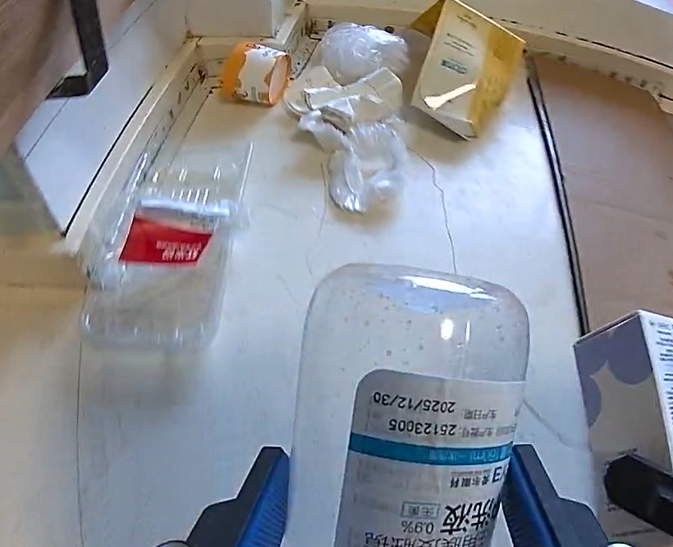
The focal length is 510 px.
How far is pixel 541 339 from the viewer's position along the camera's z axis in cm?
30.6

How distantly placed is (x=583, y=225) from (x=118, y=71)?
372mm

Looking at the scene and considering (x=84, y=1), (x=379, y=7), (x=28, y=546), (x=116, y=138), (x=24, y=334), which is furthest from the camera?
(x=379, y=7)

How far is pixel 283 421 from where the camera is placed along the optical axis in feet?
0.900

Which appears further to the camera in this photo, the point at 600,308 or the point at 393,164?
the point at 393,164

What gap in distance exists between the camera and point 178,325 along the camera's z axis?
0.999 ft

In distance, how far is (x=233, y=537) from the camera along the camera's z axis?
0.249 feet

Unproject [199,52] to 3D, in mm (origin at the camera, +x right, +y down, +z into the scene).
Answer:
(-138, -220, 454)

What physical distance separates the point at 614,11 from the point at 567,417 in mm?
462

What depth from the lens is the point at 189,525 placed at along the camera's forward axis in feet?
0.781

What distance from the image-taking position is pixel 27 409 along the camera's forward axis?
0.896 ft

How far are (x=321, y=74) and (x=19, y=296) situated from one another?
0.305 metres

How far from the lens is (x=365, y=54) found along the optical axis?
42.2cm

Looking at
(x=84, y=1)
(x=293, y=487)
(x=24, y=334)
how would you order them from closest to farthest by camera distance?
(x=293, y=487) < (x=84, y=1) < (x=24, y=334)

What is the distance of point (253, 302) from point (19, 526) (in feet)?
0.684

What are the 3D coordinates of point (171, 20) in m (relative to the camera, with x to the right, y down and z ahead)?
(-0.154, -0.233, 0.405)

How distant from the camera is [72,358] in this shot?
0.966 ft

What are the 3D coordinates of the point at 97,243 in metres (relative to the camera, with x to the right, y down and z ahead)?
(-0.166, -0.024, 0.323)

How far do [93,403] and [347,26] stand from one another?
38.4 cm

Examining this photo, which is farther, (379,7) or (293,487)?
(379,7)

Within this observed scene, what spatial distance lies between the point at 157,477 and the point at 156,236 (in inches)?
5.96

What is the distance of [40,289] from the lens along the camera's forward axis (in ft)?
1.066
